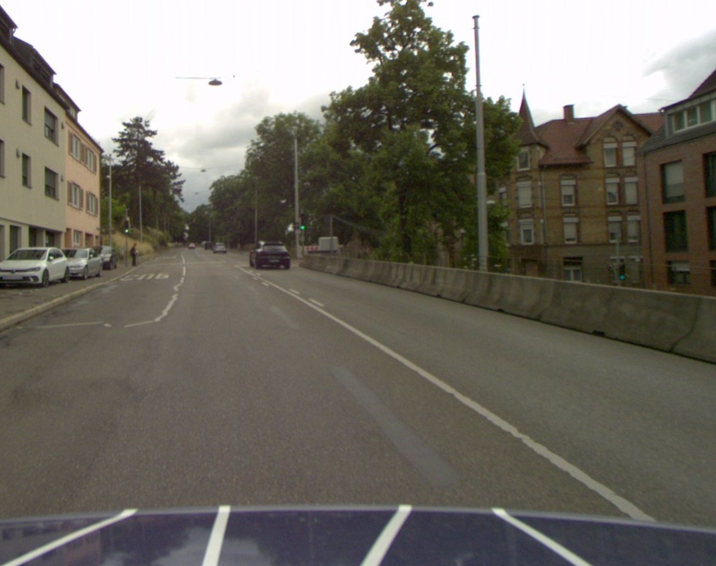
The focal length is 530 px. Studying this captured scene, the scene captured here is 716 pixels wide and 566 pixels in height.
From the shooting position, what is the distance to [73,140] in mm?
27167

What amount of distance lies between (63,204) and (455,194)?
63.3ft

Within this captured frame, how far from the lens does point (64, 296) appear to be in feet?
49.5

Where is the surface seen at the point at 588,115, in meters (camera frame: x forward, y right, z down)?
(53.88, 19.84, -15.32)

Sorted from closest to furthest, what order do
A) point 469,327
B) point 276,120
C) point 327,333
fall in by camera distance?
point 327,333
point 469,327
point 276,120

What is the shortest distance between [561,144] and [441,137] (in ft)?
102

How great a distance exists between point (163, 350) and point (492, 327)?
5732 mm

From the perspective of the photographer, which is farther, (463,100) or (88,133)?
(88,133)

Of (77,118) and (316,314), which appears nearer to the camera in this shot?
(316,314)

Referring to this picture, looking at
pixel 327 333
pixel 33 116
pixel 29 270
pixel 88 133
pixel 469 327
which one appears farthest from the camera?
pixel 88 133

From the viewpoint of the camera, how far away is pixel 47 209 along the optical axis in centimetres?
2227

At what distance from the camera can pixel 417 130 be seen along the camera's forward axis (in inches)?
859

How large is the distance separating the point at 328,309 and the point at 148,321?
3.91 meters

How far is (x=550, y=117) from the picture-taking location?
2119 inches

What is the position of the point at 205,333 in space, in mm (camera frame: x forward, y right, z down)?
(9361, -2785, 927)

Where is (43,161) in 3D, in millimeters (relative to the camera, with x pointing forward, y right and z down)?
(21627, -14430, -5511)

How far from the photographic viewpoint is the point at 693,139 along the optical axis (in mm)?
33043

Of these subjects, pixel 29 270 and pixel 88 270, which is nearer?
pixel 29 270

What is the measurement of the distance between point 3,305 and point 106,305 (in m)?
2.74

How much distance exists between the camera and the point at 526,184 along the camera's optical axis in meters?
49.8

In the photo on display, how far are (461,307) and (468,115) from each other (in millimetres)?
13481

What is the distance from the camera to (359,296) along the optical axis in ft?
48.2

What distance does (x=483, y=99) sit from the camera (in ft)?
79.3
